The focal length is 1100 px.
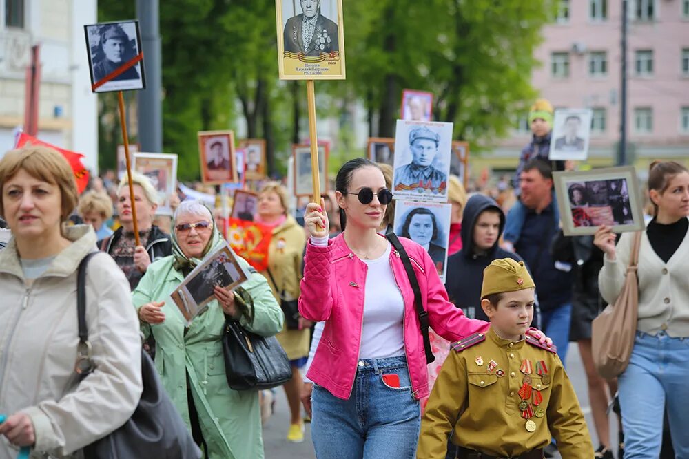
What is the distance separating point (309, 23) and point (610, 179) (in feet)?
7.06

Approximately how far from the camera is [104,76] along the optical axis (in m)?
6.72

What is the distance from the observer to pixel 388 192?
479cm

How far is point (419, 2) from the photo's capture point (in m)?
34.6

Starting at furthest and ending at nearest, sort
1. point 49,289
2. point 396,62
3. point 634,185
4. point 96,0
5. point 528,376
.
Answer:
point 396,62, point 96,0, point 634,185, point 528,376, point 49,289

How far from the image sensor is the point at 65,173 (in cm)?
358

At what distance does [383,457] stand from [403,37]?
31042 mm

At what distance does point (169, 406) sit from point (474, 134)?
35102mm

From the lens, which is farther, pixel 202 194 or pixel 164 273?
pixel 202 194

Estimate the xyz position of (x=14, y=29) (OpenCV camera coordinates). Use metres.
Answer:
(-7.55, -4.58, 25.20)

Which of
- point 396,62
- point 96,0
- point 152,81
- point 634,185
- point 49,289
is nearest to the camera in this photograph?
point 49,289

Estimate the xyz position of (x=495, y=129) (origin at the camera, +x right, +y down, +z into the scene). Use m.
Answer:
(5.21, -3.46, 37.88)

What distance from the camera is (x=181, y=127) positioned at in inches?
1304

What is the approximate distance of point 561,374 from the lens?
4.86 metres

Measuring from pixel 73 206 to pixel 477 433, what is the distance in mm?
2079

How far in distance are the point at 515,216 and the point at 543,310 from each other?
0.82 m

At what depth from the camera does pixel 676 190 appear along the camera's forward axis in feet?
20.0

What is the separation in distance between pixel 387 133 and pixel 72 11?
1137cm

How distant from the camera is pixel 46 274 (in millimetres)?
3471

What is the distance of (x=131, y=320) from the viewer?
3.53 metres

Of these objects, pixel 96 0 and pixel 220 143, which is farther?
pixel 96 0

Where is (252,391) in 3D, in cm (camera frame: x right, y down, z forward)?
(-46, 81, 551)

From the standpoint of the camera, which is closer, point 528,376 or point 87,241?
point 87,241
